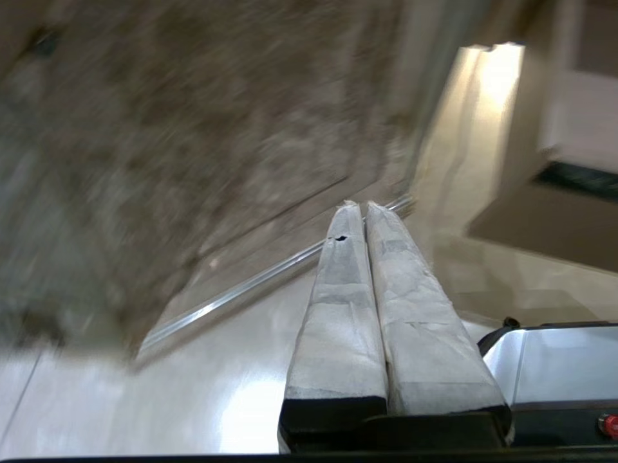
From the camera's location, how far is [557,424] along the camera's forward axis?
449mm

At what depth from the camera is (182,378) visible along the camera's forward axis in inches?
26.12

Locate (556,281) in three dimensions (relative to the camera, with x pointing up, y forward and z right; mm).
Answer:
(-85, 694, 421)

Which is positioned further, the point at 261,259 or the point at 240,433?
the point at 261,259

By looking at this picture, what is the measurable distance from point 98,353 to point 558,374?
66.1 cm

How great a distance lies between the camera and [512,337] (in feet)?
1.662

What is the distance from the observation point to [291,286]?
0.707 m

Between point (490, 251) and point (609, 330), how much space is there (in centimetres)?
24.6

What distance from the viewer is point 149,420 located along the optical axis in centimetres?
64.2

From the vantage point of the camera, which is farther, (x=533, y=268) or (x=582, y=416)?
(x=533, y=268)

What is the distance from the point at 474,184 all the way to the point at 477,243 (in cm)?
10.8

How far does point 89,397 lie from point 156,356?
0.108 metres

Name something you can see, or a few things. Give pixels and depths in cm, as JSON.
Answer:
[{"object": "pale floor tiles", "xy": [171, 386], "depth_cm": 66.0}]

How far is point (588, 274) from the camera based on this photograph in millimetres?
696

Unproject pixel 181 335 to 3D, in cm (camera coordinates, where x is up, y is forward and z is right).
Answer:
(-17.0, 68.7, -20.7)

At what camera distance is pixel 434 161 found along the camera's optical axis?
2.477ft

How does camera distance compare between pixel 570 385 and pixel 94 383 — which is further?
pixel 94 383

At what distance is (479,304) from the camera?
2.259 ft
